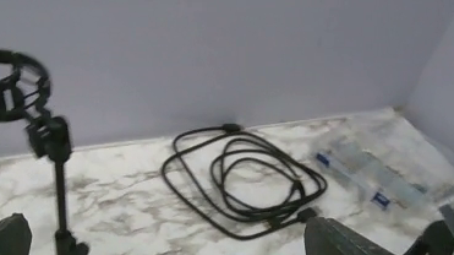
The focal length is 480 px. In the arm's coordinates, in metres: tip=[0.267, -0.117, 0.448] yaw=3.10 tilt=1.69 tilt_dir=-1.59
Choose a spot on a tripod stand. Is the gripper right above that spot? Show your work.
Tripod stand: at (60, 227)
Going straight down, the gripper lands: below the image
Gap right in the image ≈ -0.086 m
Gap up in the image ≈ 0.208 m
Image right, in the arm's axes = (cos(yaw), sin(yaw)) = (cos(3.10), sin(3.10)) = (-0.999, 0.042)
Image up, in the arm's axes = (-sin(yaw), cos(yaw)) = (-0.042, -0.999)
Move = gap right * image right + gap up * image up = -0.086 * (-0.999, 0.042) + 0.208 * (-0.042, -0.999) = (0.077, -0.211) m
New position = tip + move = (0.267, -0.117) + (0.077, -0.211) = (0.344, -0.328) m
Length of the move = sqrt(0.077^2 + (-0.211)^2) = 0.225 m
Lined up (within 0.02 m)? 0.225 >= 0.02, so no
